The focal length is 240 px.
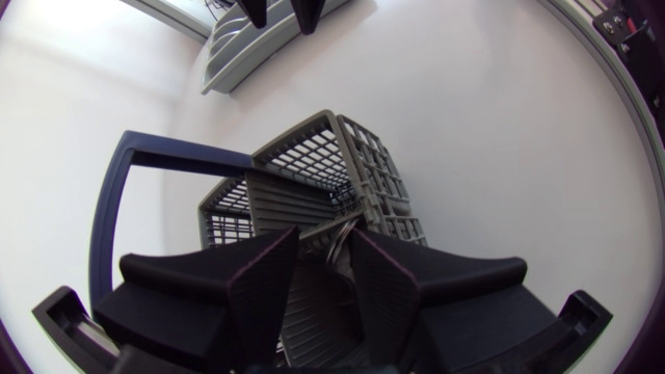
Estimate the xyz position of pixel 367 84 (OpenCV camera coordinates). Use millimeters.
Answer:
(52, -98, 257)

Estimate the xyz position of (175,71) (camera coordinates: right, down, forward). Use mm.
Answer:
(-630, -420, 800)

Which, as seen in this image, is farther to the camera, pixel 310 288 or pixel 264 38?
pixel 264 38

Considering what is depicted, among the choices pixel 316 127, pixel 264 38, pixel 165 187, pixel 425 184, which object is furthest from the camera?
pixel 165 187

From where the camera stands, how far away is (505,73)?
6.59 inches

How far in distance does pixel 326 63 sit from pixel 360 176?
238mm

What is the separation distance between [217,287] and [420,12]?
0.331 metres

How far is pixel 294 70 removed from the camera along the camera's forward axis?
0.339 meters

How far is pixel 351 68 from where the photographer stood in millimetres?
277

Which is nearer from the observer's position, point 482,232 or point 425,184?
point 482,232

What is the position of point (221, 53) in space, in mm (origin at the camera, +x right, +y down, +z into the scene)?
(-209, -240, 414)

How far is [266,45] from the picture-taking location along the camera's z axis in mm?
350

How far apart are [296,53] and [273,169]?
261 mm

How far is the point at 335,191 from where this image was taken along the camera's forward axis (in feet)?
0.708

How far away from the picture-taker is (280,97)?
0.341 m

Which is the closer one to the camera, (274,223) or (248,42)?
(274,223)

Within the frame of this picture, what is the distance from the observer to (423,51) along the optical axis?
22.5cm

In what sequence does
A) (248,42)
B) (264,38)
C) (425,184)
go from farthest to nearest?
1. (248,42)
2. (264,38)
3. (425,184)

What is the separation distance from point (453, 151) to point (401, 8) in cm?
21.1

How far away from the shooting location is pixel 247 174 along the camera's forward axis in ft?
0.496

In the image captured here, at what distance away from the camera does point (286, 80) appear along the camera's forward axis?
0.343 metres

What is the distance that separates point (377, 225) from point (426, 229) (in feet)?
0.365

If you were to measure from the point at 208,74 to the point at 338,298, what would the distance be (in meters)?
0.475
